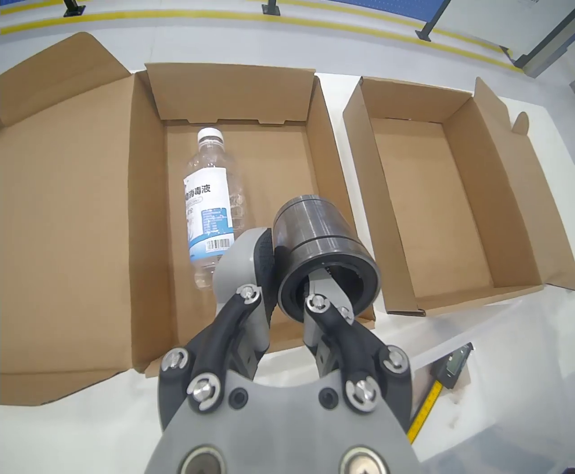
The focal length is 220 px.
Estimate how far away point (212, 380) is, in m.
0.061
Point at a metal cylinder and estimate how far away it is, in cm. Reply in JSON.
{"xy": [312, 236], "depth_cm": 11.8}
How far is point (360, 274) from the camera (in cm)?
11.6
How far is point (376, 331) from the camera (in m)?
0.272
